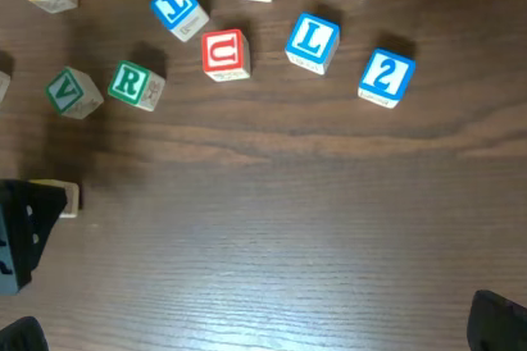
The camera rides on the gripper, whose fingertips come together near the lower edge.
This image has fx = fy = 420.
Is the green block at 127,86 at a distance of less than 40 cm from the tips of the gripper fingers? yes
